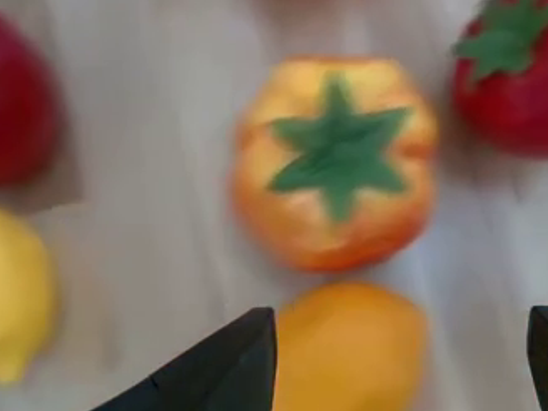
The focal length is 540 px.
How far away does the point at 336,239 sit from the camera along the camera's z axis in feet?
0.601

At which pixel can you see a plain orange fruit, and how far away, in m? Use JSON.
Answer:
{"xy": [345, 375], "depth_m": 0.175}

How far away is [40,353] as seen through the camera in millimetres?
233

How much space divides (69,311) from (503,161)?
0.198 m

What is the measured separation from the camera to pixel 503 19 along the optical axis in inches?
7.62

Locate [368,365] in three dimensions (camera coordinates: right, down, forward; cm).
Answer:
(3.2, 5.3, 17.6)

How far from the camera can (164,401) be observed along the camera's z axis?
0.069 m

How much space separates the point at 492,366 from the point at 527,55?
12.6 centimetres

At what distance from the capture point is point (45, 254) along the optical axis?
224mm

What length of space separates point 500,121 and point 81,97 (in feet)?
0.586

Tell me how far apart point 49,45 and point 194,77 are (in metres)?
0.066

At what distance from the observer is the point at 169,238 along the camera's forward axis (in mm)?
239

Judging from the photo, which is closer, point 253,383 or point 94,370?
point 253,383

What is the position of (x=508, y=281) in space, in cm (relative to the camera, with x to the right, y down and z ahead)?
(10.2, 3.3, 22.4)

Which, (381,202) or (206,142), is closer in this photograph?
(381,202)

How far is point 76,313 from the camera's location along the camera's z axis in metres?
0.235

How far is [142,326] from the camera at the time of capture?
232 millimetres
